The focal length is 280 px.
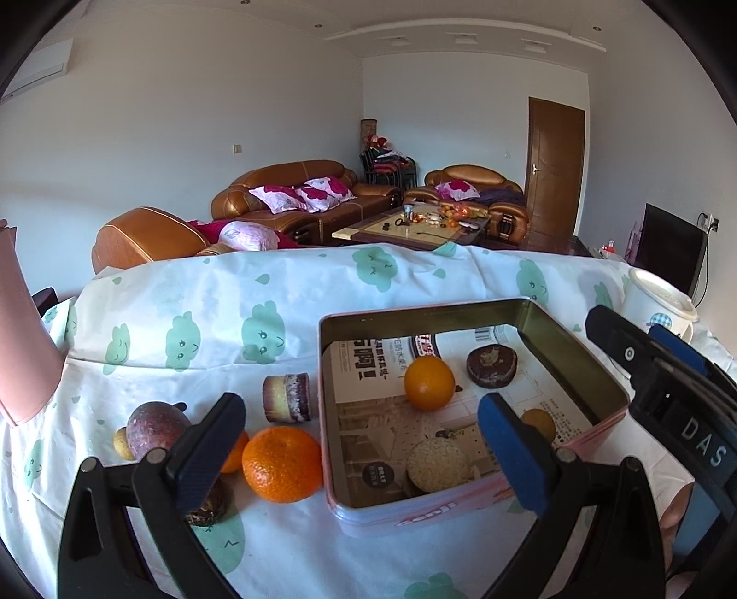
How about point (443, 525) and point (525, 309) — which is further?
point (525, 309)

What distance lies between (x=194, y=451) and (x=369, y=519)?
7.5cm

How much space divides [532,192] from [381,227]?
10.192 feet

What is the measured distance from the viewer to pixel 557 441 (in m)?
0.15

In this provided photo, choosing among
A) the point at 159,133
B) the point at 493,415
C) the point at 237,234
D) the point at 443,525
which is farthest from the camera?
the point at 159,133

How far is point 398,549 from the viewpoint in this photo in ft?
0.36

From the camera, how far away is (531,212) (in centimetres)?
343.3

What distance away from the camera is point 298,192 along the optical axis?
7.824ft

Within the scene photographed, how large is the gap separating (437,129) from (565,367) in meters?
4.41

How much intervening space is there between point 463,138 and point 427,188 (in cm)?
115.9

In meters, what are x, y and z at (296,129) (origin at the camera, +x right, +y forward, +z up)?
(-0.762, 2.778, 2.225)

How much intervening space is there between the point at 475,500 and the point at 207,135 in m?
2.87

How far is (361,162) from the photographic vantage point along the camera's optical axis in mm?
3969

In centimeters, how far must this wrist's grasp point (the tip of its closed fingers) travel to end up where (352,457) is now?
6.1

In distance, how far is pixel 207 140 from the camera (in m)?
1.93

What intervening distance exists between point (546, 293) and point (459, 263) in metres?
0.11

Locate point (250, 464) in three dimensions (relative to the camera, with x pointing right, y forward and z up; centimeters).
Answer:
(-5.8, 12.6, -7.9)

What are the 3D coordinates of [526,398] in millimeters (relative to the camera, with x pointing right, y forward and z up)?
(133, 190, -66)

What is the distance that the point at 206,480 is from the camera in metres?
0.07

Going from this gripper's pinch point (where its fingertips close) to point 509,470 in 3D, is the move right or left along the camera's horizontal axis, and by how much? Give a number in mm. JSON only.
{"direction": "right", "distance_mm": 50}

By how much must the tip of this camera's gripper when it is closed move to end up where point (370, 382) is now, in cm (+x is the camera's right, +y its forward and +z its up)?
(0.8, 8.3, -1.7)

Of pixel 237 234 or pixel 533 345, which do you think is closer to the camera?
pixel 533 345

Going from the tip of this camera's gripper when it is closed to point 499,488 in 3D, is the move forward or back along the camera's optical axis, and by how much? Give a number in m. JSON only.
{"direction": "back", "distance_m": 0.024}

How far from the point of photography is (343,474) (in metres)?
0.15

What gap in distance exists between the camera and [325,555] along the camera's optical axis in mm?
107

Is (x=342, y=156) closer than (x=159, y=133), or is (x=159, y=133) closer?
(x=159, y=133)

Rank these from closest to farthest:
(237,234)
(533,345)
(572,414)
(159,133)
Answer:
1. (572,414)
2. (533,345)
3. (237,234)
4. (159,133)
